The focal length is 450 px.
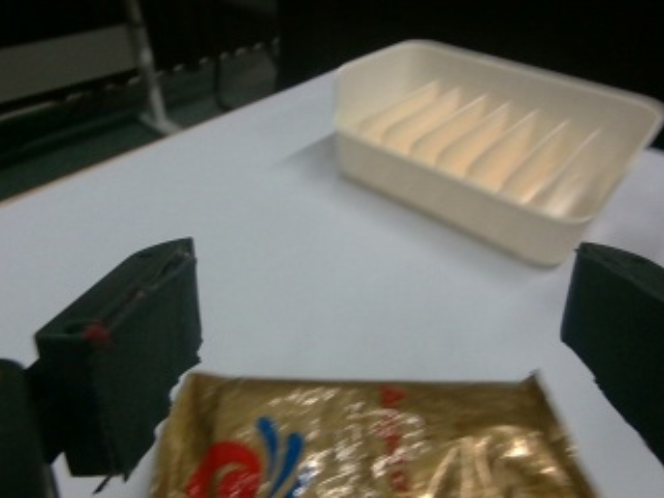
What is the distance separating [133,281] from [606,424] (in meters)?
0.26

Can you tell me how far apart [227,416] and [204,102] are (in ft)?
6.90

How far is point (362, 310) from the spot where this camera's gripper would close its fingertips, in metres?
0.19

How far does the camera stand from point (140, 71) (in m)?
1.70

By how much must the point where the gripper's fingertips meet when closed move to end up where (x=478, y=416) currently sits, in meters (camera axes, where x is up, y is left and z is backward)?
(-0.074, -0.059, -0.103)

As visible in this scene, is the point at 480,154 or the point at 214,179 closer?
the point at 480,154

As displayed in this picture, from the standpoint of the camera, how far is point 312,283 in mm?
317

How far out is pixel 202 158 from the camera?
17.44 inches

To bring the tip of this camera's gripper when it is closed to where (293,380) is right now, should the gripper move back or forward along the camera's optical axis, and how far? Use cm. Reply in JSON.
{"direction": "forward", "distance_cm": 12.1}

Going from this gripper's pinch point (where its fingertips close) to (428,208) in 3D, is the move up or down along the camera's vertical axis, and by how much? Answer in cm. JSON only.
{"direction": "up", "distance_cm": 4.1}

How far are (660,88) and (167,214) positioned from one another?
1.953 feet

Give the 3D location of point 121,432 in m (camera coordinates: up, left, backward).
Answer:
(-0.027, 0.031, -0.066)

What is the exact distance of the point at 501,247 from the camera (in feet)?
1.15

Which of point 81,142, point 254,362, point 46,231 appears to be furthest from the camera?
point 81,142

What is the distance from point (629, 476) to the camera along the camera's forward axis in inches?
8.67

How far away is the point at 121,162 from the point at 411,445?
37.4 cm

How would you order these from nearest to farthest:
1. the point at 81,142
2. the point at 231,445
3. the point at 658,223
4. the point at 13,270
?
the point at 231,445 → the point at 13,270 → the point at 658,223 → the point at 81,142

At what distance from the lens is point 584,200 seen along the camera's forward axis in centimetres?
34.9

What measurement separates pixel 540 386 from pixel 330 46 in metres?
1.22

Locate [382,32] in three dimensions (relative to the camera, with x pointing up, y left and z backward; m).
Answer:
(0.498, -0.117, -1.029)

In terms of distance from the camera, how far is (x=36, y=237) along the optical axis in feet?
1.14

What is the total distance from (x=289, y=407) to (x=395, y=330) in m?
0.09

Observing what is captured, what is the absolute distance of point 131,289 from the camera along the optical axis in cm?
7.1

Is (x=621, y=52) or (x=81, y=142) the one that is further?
(x=81, y=142)

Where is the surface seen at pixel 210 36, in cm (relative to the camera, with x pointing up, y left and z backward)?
(111.2, 63.4, -235.7)

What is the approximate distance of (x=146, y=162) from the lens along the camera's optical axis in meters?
0.44
